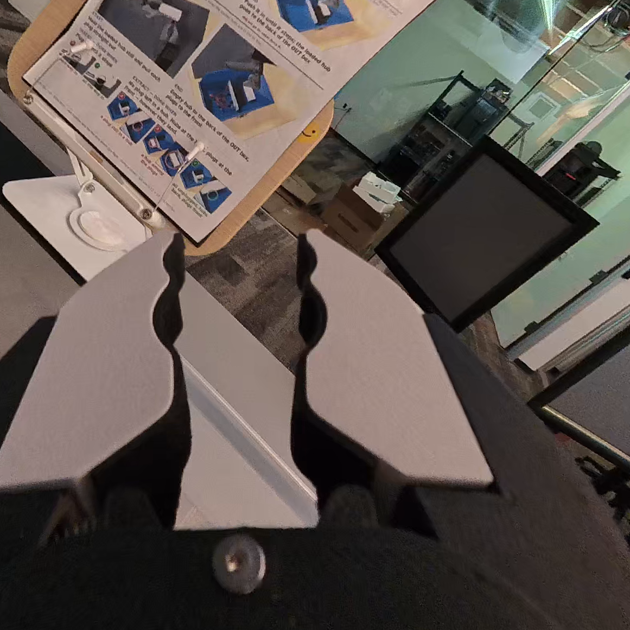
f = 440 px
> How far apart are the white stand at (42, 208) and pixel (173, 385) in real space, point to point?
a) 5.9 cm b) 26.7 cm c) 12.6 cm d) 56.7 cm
d)
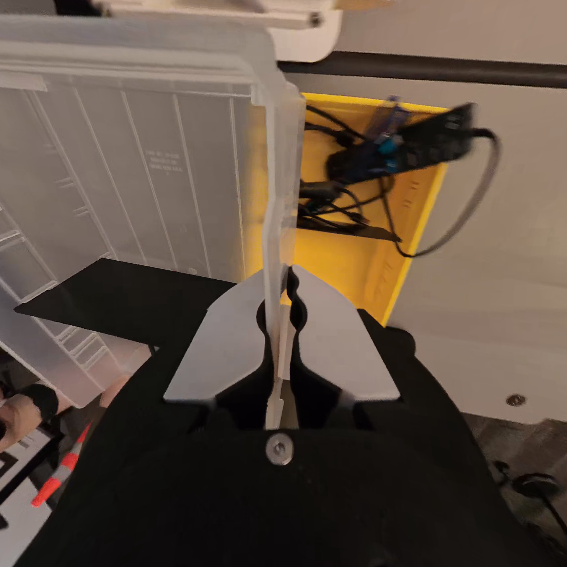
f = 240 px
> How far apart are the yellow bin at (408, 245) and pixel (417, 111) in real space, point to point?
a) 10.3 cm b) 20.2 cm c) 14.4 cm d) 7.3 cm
c)
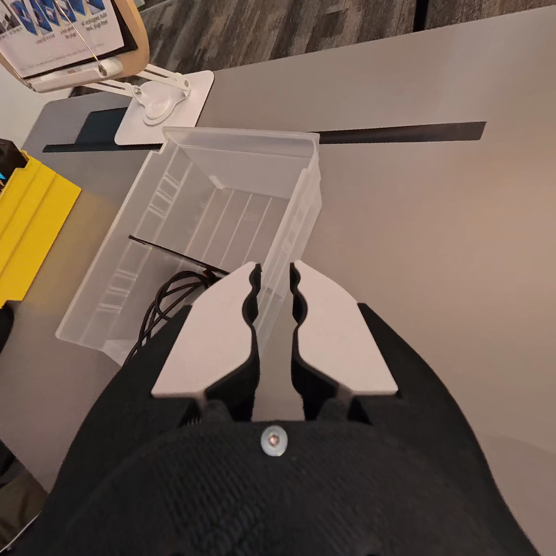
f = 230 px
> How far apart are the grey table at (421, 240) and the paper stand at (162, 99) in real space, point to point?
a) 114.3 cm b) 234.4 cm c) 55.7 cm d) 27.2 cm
c)
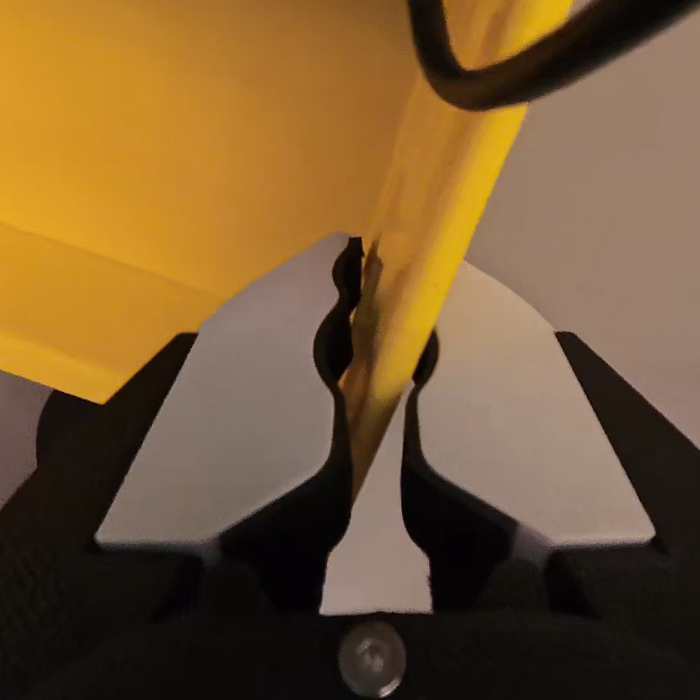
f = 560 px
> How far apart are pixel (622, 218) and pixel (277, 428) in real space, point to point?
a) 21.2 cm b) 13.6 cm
b)
